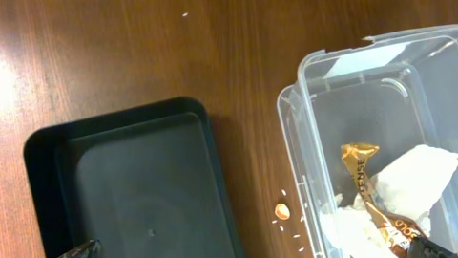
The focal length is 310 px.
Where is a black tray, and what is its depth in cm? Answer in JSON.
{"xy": [126, 175], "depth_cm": 35.2}
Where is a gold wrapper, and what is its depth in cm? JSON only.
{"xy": [399, 229], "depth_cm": 33.5}
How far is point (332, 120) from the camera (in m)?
0.39
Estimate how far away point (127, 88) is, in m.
0.36
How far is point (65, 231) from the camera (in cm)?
33.5
